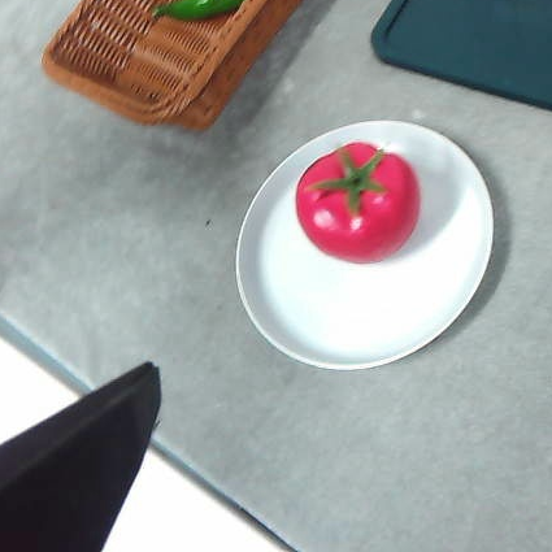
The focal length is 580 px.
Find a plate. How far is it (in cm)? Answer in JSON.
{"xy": [337, 314], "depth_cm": 39.9}
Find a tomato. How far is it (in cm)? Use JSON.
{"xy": [356, 198], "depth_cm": 35.9}
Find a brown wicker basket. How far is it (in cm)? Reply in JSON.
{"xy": [160, 70], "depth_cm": 55.7}
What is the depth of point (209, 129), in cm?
51.5
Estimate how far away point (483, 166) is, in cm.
41.3
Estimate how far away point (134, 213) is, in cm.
50.4
